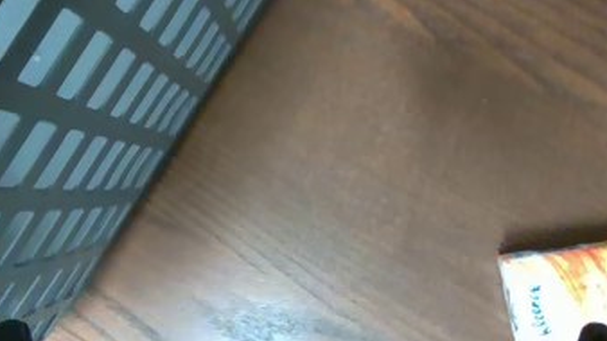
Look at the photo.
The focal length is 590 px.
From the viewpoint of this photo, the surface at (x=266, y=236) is 37.5 cm away.
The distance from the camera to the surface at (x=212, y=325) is 37.5 cm.
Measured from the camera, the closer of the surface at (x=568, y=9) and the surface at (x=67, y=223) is the surface at (x=67, y=223).
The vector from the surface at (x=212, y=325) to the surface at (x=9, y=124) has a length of 22.9 cm.
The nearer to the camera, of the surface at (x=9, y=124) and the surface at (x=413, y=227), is the surface at (x=9, y=124).
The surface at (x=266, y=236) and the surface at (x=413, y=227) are 9.3 cm apart.
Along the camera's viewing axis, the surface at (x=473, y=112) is 36.5 cm out.
